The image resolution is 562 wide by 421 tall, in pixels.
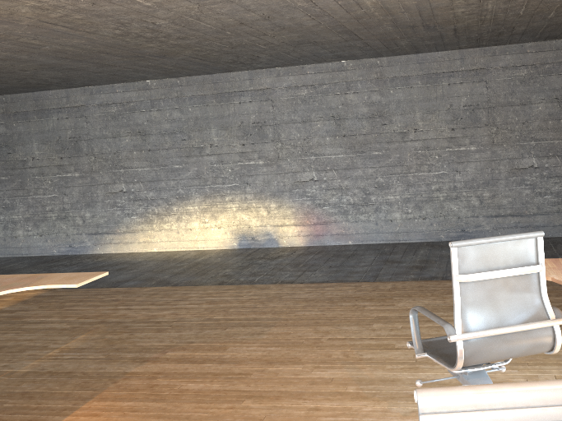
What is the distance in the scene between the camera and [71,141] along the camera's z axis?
11.3 m

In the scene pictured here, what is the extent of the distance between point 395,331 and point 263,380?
1284 millimetres

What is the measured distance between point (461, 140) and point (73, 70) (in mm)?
5147

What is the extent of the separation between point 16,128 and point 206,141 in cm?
321

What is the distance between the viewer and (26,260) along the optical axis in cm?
1128

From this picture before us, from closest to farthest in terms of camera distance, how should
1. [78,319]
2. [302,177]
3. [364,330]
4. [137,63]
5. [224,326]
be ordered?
[364,330] → [224,326] → [78,319] → [137,63] → [302,177]

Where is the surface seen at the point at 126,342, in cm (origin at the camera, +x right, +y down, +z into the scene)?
(-120, 102, 577)

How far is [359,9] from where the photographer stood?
591 cm

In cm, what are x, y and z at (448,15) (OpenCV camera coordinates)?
(154, -180, 657)

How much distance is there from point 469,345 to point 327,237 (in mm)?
7401

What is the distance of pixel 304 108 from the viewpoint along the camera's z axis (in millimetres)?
10315

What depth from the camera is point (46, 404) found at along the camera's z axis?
4507 millimetres

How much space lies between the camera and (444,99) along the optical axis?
9.80 m

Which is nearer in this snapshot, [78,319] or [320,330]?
[320,330]

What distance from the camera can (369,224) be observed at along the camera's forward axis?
33.7 ft

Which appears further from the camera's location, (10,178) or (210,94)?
(10,178)

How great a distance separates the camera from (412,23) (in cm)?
692

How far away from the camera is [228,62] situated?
9.13m

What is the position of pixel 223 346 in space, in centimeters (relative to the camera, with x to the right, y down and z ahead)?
(-42, 99, 545)

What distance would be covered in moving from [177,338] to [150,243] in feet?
18.2

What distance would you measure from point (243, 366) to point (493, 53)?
6394 mm

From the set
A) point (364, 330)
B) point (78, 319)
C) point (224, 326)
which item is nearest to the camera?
point (364, 330)

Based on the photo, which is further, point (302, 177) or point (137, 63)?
point (302, 177)
